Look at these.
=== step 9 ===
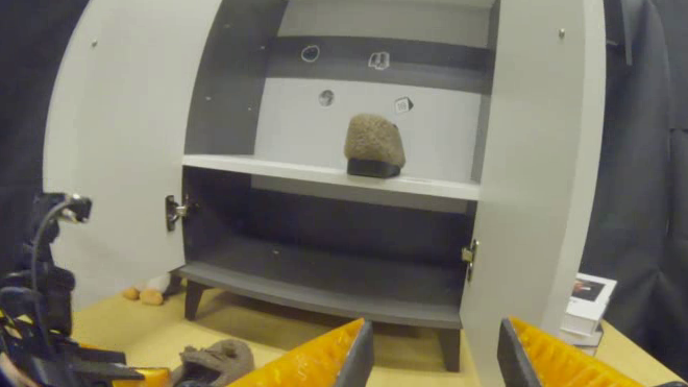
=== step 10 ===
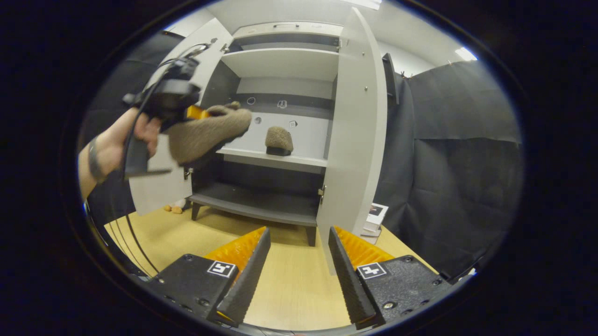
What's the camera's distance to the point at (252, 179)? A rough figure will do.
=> About 68 centimeters from the camera.
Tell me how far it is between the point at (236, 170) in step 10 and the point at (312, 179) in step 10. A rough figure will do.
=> roughly 37 centimeters
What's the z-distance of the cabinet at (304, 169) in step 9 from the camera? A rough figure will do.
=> It's 44 centimeters away.
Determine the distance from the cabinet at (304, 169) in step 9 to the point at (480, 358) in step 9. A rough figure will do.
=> About 33 centimeters.
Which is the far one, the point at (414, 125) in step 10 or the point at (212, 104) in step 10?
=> The point at (414, 125) in step 10, it's more distant.
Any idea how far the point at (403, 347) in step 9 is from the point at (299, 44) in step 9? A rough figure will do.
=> I get 75 centimeters.
